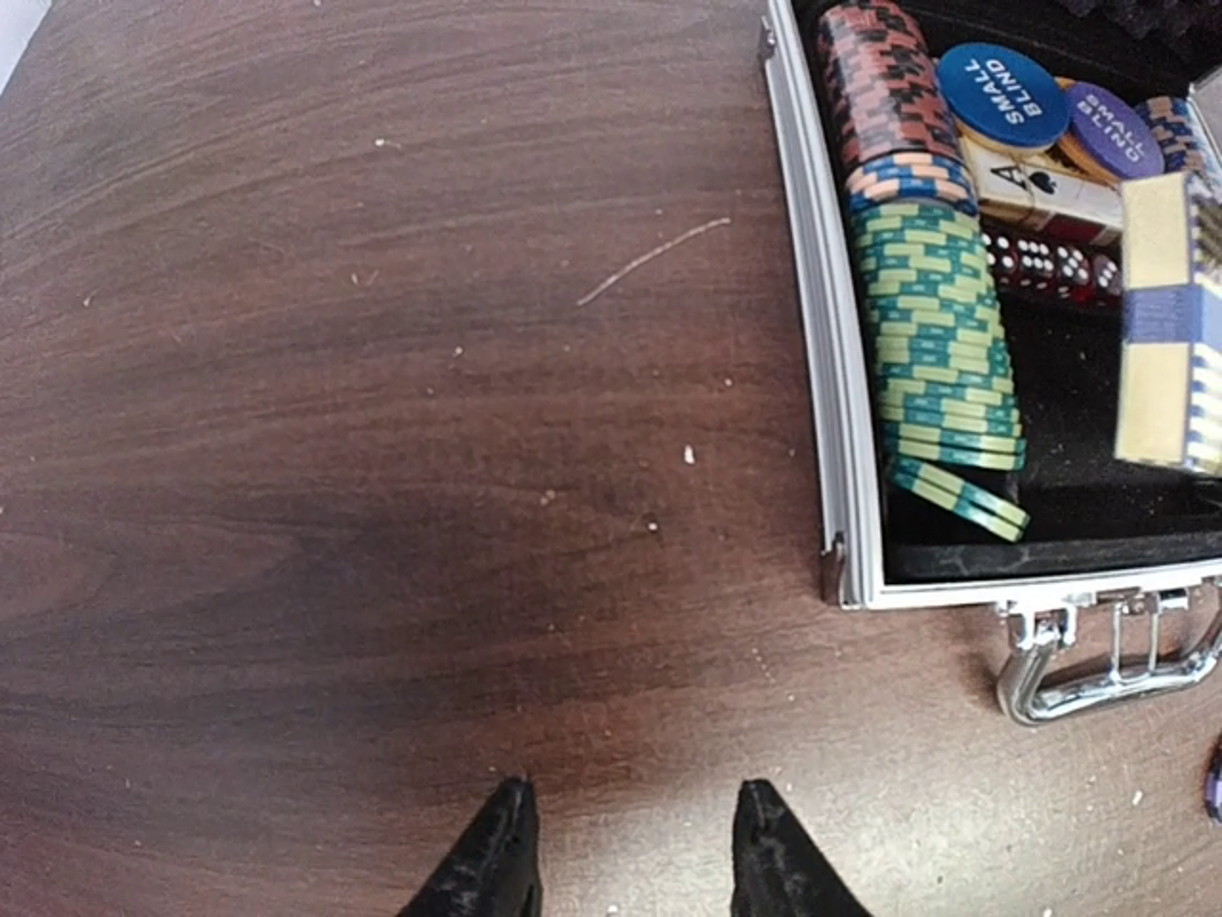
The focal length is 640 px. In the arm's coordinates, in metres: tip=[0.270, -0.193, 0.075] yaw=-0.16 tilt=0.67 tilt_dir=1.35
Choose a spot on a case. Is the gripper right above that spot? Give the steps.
Case: at (1121, 545)
Where the gripper would land: (622, 744)
Error right in the picture ≈ 0.126 m
Error up in the picture ≈ 0.045 m
Picture right, in the arm's axes = (cos(yaw), sin(yaw)) = (cos(-0.16), sin(-0.16)) = (0.987, -0.159)
Picture up, in the arm's axes = (-sin(yaw), cos(yaw)) = (0.159, 0.987)
Move = error right × picture right + error up × picture up = 0.126 × (0.987, -0.159) + 0.045 × (0.159, 0.987) = (0.132, 0.024) m
New position = tip + move = (0.270, -0.193) + (0.132, 0.024) = (0.402, -0.169) m
Distance to move = √(0.132² + 0.024²) = 0.134 m
Lined up (within 0.02 m)? 0.134 ≥ 0.02, so no
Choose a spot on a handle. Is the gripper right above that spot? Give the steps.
Handle: at (1033, 702)
Where the gripper would land: (622, 744)
Error right in the picture ≈ 0.116 m
Error up in the picture ≈ 0.005 m
Picture right, in the arm's axes = (cos(yaw), sin(yaw)) = (cos(-0.16), sin(-0.16)) = (0.987, -0.159)
Picture up, in the arm's axes = (-sin(yaw), cos(yaw)) = (0.159, 0.987)
Move = error right × picture right + error up × picture up = 0.116 × (0.987, -0.159) + 0.005 × (0.159, 0.987) = (0.115, -0.014) m
New position = tip + move = (0.270, -0.193) + (0.115, -0.014) = (0.385, -0.207) m
Distance to move = √(0.115² + (-0.014)²) = 0.116 m
Lined up (within 0.02 m)? 0.116 ≥ 0.02, so no
